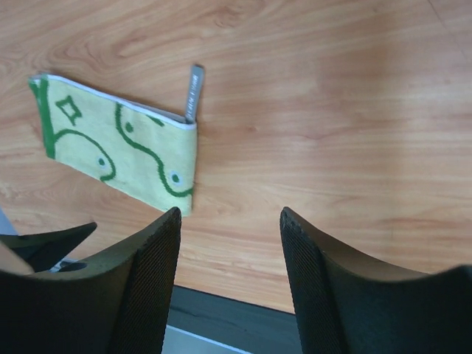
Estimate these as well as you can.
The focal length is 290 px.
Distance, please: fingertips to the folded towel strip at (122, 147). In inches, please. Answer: Distance is 9.5 in.
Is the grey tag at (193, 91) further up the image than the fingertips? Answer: Yes.
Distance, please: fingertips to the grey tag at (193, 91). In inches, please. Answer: Distance is 6.7 in.
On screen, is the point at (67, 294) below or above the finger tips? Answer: In the shot, the point at (67, 294) is below the finger tips.
